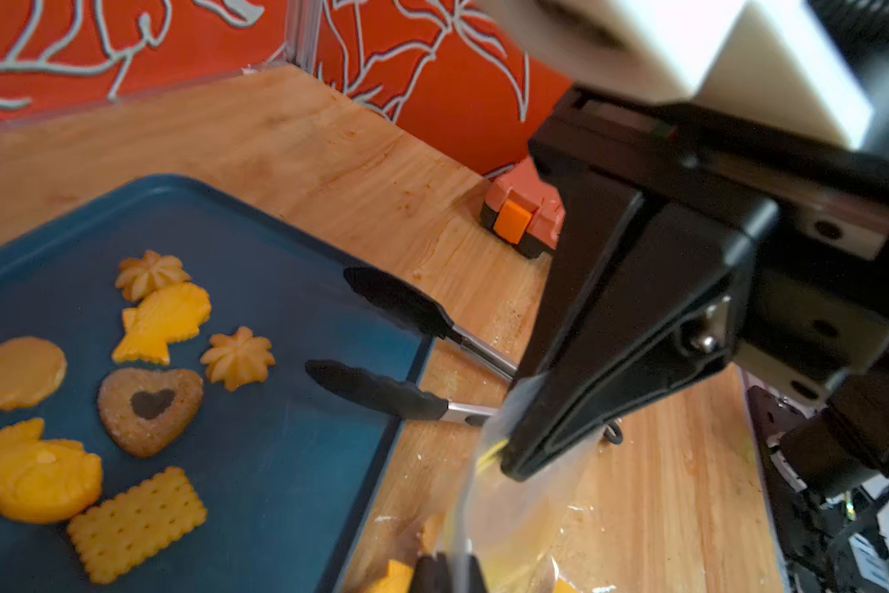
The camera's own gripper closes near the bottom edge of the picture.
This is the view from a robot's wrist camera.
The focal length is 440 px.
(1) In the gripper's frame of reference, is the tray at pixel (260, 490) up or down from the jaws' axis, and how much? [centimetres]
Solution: 10 down
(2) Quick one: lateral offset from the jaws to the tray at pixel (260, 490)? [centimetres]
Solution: 11 to the left
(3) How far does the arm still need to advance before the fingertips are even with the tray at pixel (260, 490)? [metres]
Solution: 0.12
